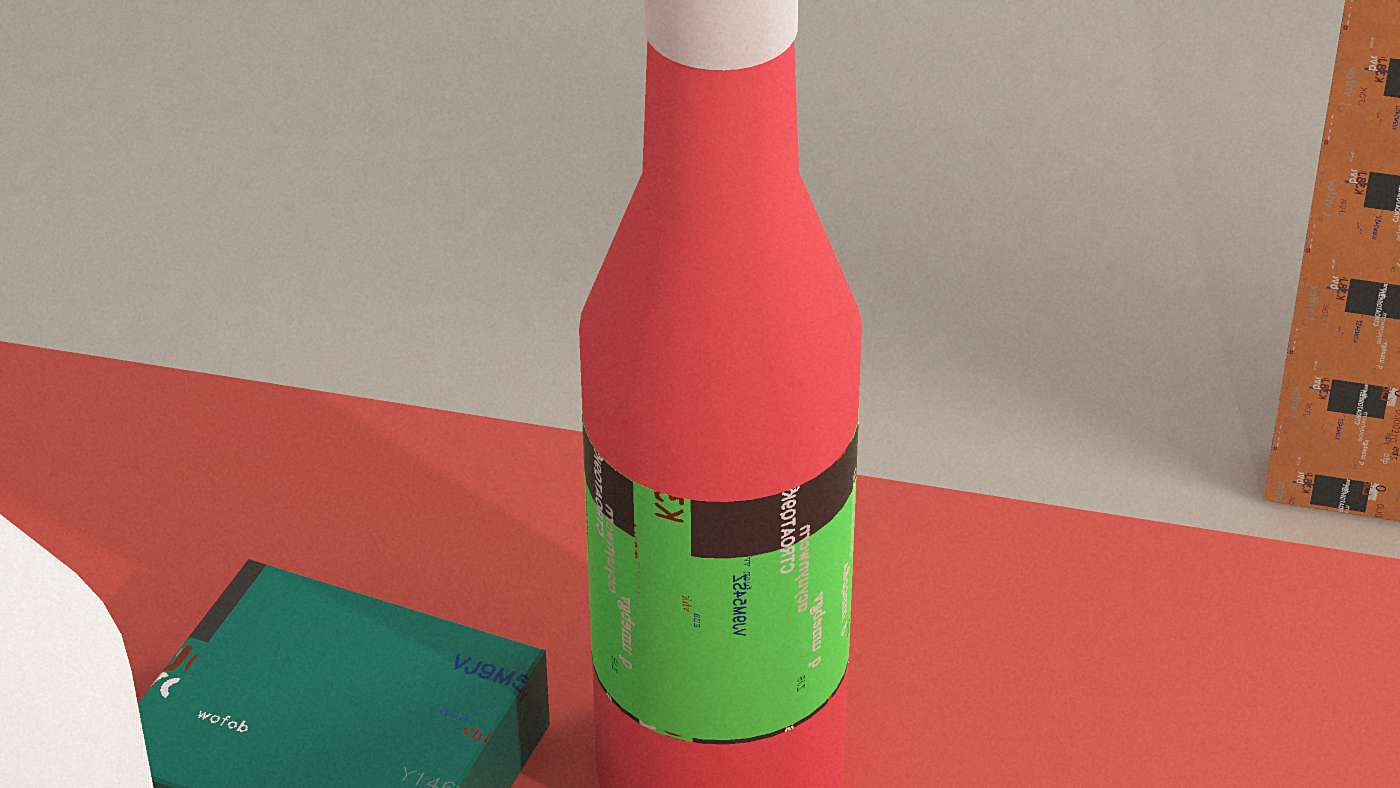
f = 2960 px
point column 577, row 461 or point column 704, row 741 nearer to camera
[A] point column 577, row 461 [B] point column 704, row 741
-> B
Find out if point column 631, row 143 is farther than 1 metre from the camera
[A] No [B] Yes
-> B
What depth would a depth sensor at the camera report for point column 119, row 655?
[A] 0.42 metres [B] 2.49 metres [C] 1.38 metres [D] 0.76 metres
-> A
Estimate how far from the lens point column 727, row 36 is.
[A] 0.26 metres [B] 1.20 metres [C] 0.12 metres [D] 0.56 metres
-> D
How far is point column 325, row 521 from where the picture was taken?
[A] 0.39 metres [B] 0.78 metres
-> B
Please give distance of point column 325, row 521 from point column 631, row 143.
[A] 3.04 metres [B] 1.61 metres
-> B
